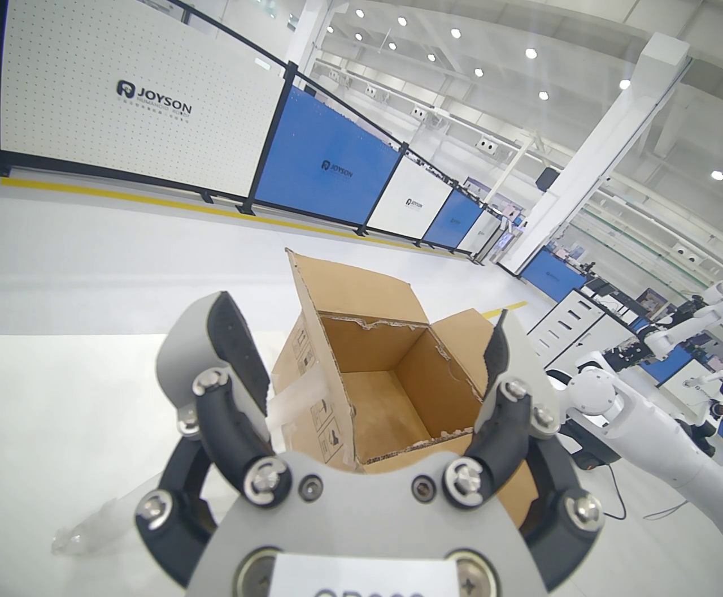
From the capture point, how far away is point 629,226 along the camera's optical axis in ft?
22.059

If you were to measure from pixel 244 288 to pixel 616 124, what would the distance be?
23.193ft

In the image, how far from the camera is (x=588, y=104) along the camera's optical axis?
20.395 ft

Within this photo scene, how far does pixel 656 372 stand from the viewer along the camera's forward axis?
539.3 cm

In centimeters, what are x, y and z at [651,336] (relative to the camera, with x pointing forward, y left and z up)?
(153.5, -173.8, -23.0)

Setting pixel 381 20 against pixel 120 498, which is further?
pixel 381 20

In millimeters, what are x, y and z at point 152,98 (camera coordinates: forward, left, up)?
(1503, 1288, 1198)

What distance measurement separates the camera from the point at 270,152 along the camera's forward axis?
7.030 ft

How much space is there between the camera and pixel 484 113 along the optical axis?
306.53 inches

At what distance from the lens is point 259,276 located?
173.5 cm

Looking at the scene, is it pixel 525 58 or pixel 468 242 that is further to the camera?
pixel 525 58

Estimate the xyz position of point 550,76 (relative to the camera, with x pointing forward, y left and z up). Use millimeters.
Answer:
(6435, -4679, 5724)

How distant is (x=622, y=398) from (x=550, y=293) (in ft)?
24.153

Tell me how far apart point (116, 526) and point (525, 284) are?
767.6cm

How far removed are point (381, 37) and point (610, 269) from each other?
9623mm

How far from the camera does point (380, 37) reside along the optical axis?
7.757 m

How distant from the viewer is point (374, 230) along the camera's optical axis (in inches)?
139.42

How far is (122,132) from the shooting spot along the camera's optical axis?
1529 mm

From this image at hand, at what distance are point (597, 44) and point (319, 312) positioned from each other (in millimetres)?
8932

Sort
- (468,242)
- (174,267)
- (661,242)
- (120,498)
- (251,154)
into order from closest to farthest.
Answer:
(120,498)
(174,267)
(251,154)
(468,242)
(661,242)

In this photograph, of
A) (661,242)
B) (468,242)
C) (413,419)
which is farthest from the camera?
(661,242)

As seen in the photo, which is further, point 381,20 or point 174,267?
point 381,20

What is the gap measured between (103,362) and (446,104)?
33.416 feet
